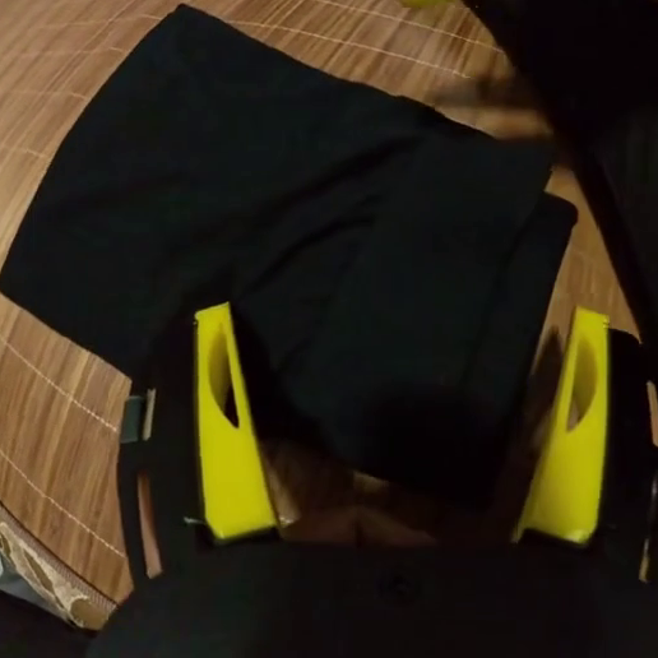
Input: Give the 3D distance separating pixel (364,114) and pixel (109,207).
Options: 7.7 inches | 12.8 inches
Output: 7.7 inches
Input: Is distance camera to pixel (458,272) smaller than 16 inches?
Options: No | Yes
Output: Yes
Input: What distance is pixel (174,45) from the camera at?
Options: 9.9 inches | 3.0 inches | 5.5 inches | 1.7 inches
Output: 9.9 inches
